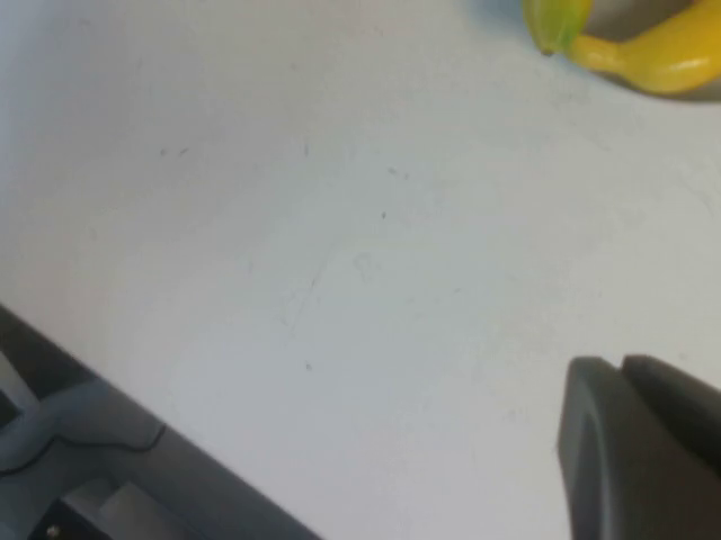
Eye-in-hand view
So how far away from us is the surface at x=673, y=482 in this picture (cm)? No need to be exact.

8

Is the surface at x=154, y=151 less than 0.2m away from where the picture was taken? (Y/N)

N

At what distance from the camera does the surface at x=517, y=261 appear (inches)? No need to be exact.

15

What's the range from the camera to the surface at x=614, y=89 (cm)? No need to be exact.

37

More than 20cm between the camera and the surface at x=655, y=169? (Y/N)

Y

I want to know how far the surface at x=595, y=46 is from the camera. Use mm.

350

